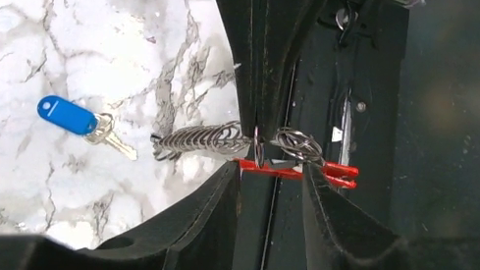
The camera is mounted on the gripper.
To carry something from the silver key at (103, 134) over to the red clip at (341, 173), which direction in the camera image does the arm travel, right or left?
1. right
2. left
1
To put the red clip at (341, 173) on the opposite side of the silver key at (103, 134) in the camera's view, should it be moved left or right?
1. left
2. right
1
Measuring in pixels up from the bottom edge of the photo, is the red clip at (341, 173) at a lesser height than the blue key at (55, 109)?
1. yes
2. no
1
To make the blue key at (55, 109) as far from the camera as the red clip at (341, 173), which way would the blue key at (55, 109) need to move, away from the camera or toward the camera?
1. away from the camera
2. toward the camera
2
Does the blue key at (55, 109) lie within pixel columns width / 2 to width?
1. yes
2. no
2
